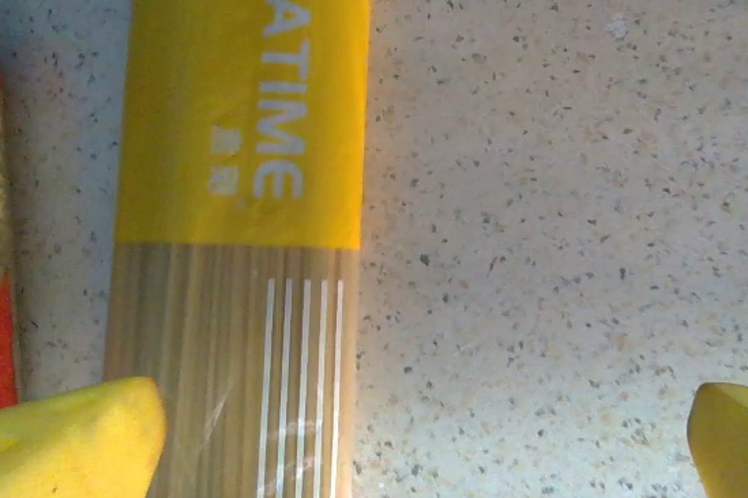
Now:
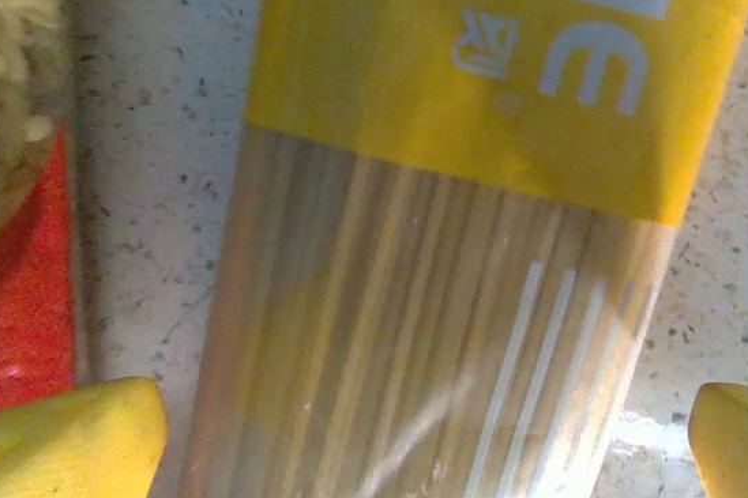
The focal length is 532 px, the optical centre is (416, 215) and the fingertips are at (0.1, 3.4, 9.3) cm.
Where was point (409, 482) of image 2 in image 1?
[228, 422]
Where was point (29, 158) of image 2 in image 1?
out of view
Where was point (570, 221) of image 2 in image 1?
[285, 254]
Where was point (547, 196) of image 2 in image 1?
[270, 244]
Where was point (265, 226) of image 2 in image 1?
[129, 295]
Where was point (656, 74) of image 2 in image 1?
[307, 177]
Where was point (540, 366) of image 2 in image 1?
[286, 334]
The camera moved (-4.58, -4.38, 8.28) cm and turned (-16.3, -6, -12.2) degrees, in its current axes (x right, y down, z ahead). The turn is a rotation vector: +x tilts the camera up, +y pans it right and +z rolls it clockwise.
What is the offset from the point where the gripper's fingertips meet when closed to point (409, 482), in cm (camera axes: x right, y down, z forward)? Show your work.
Match in image 1: (228, 422)
Lens distortion: small
With the camera's turn undone = (228, 422) rotated by (16.3, 6, 12.2) degrees = (277, 224)
Shift in y = 224 - 482 = -258 px
Pixels from centre = 224 - 215 = 9 px
Depth = (focal length * move down - pixels from centre * move ahead) / shift = (532 * (-4.38) - 9 * 8.28) / (-258) = (-2330.16 - 74.52) / (-258) = -2404.68 / (-258) = 9.3 cm
Right of the camera = (x - centre x) * depth / focal length = (409 - 416) * 9.3 / 532 = -0.1 cm
Down from the camera = (y - centre y) * depth / focal length = (482 - 215) * 9.3 / 532 = 4.7 cm
From the fingertips = (right, down, depth) - fingertips = (-0.1, 4.7, 9.3) - (0.1, 3.4, 9.3) = (-0.2, 1.3, 0.0) cm
Is that point where the fingertips would close? maybe
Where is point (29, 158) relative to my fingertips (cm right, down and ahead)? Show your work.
Match in image 1: out of view, so can't triangulate
Estimated depth ≈ 9.7 cm
Right of the camera ≈ -7.2 cm
Down from the camera ≈ -1.1 cm
From the fingertips = (right, down, depth) - fingertips = (-7.2, -1.1, 9.7) - (0.1, 3.4, 9.3) = (-7.3, -4.5, 0.4) cm
Is that point where the fingertips would close? no
